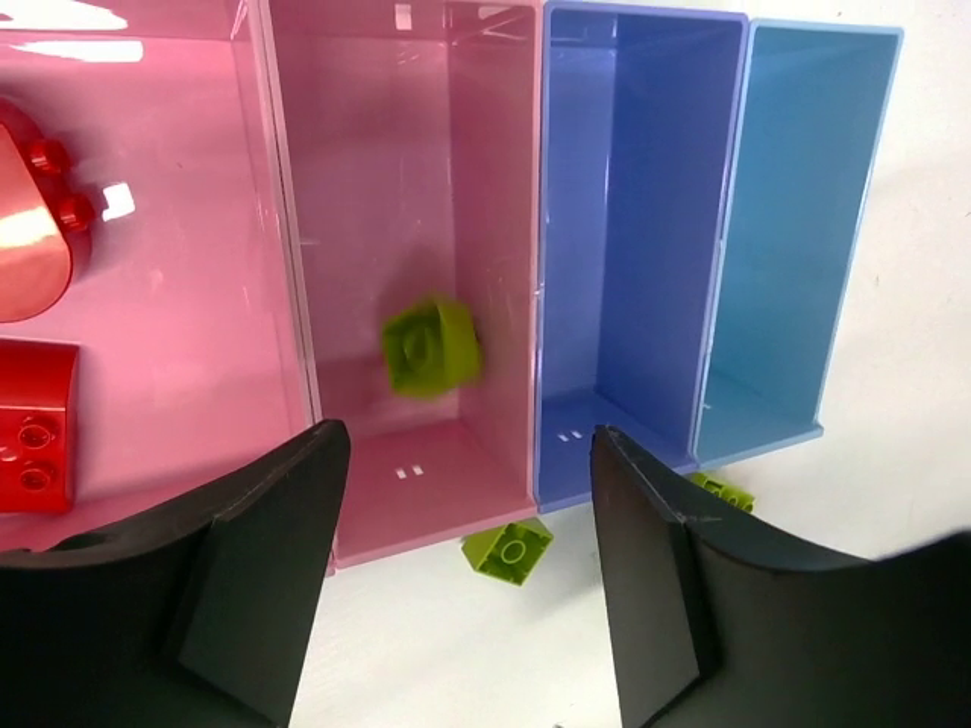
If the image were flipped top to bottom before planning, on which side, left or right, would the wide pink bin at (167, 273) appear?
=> Left.
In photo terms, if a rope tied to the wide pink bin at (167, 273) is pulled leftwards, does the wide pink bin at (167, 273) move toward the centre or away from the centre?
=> Away from the centre.
